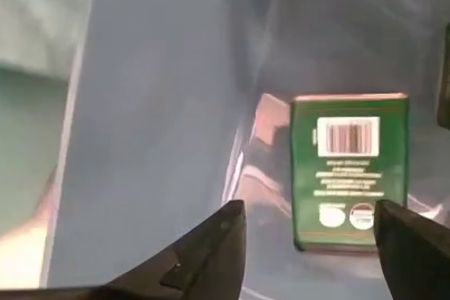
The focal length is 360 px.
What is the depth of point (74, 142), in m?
0.120
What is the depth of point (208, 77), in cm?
18.4
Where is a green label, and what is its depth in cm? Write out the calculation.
Position in the image: (348, 134)
Edges: (348, 101), (352, 246)
Size in the image = √((352 - 348)² + (246 - 101)²) = 145 px
Actual size ≈ 7.5 cm
Distance = focal length · actual size / size in the image = 360 · 7.5 / 145 = 18.6 cm
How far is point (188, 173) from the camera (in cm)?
19.1
